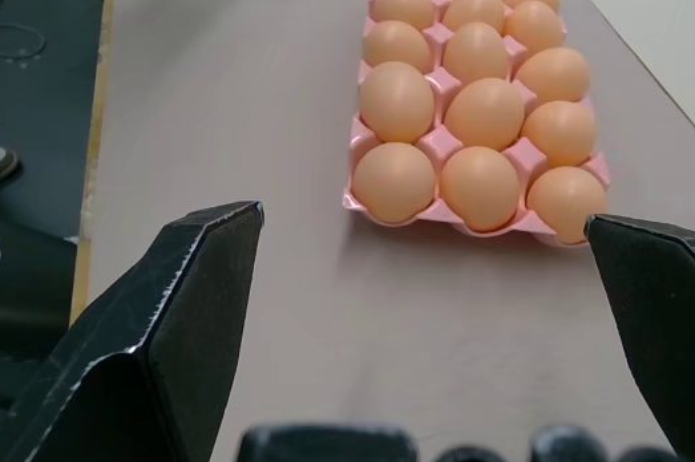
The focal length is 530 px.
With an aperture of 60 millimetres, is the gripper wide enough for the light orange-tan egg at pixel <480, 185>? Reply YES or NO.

YES

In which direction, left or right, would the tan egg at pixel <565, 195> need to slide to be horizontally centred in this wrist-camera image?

left

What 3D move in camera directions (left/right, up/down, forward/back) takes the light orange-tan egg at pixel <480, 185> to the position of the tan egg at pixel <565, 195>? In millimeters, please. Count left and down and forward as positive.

-41, 5, 5

